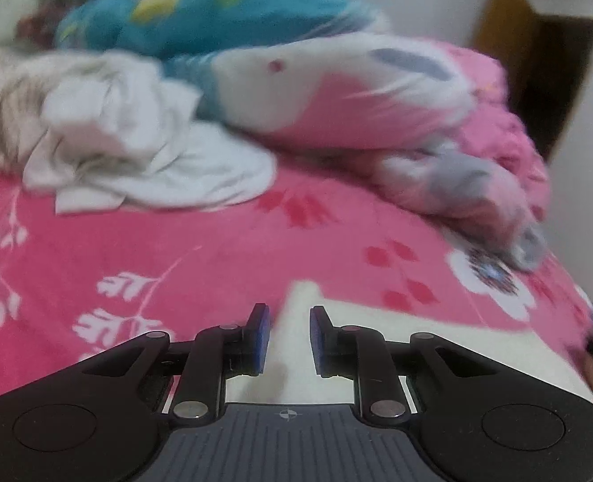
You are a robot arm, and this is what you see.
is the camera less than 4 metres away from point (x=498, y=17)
Yep
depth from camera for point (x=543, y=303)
Maybe 0.542 metres.
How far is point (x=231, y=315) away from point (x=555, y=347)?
Approximately 0.524 metres.
